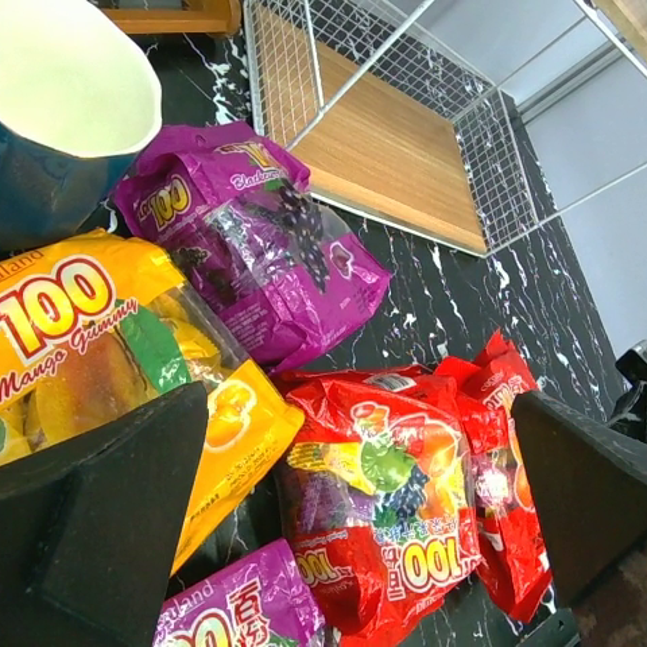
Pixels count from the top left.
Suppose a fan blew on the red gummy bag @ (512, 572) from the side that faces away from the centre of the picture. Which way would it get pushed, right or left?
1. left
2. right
1
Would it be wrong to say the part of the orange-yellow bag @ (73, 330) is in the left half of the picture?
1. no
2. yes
1
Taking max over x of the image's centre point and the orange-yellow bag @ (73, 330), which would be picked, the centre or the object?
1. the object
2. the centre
2
